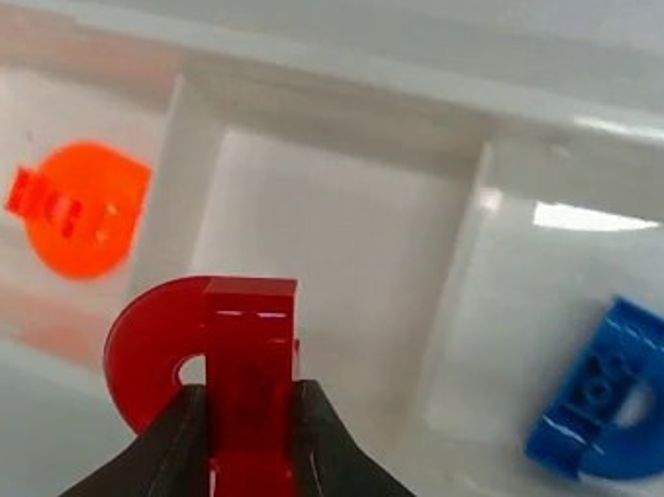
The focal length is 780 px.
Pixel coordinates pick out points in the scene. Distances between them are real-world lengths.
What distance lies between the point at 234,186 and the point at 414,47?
0.071 metres

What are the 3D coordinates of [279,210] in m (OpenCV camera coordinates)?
(-0.017, -0.012, 0.248)

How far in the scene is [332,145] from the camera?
0.802ft

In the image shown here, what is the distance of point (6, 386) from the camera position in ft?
0.903

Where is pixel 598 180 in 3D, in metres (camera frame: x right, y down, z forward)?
(0.070, -0.018, 0.210)

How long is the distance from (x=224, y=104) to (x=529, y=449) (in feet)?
0.446

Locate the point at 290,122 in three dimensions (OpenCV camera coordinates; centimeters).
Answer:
(-1.3, -3.9, 24.6)

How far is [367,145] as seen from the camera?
24.1cm

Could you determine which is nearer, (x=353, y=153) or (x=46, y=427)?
(x=353, y=153)

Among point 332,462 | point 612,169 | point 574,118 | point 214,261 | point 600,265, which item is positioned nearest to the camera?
point 332,462

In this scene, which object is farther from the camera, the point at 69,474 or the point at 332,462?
the point at 69,474

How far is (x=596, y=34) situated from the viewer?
23.1 cm

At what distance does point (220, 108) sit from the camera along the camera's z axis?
243 millimetres

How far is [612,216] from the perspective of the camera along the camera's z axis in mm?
224

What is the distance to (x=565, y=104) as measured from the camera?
0.567ft

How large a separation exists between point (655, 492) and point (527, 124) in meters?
0.115

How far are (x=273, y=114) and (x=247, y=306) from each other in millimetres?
115

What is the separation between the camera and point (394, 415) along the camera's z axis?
0.238 metres

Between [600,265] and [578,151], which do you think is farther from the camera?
[600,265]

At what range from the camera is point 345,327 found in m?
0.241

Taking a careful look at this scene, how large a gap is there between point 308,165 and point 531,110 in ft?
0.290

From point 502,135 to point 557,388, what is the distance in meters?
0.078

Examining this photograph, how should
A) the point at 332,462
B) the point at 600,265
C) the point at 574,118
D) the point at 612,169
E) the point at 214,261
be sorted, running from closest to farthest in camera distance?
the point at 332,462, the point at 574,118, the point at 612,169, the point at 600,265, the point at 214,261
